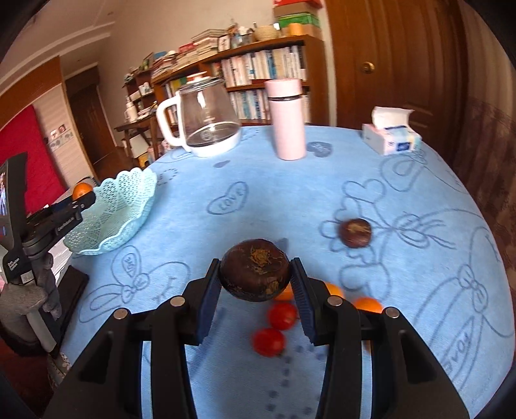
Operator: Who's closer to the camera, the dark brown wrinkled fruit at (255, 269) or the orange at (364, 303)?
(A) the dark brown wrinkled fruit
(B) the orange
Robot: A
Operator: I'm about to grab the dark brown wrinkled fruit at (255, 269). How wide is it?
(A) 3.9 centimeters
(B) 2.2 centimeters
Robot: A
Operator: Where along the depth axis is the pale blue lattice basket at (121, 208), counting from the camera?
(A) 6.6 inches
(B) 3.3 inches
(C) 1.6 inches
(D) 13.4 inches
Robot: D
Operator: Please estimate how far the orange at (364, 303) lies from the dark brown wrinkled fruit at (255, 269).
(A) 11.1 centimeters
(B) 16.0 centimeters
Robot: A
